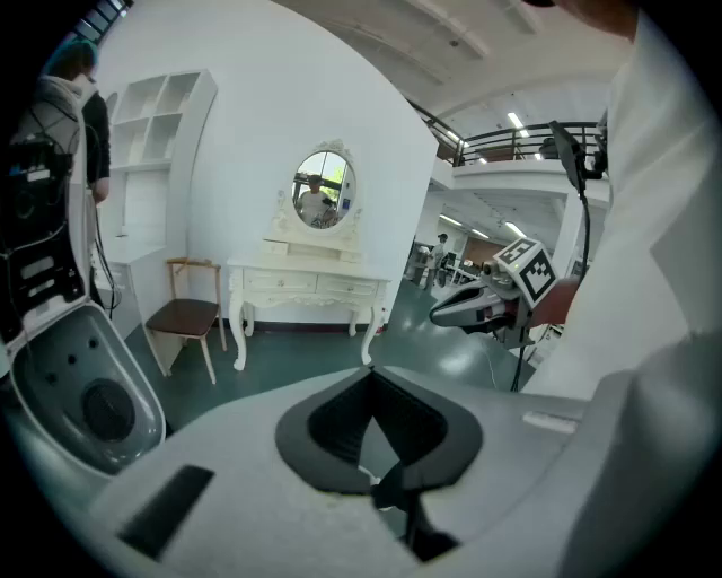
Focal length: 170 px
Between pixel (x=465, y=157) and the dressing table @ (x=306, y=283), the lens is nearest to the dressing table @ (x=306, y=283).
Between pixel (x=283, y=215) and pixel (x=364, y=261), the lens is nearest to pixel (x=283, y=215).
Between pixel (x=500, y=355) and pixel (x=420, y=193), the lens is nearest to pixel (x=420, y=193).
The distance from the camera to pixel (x=216, y=262) is 3.5 feet.
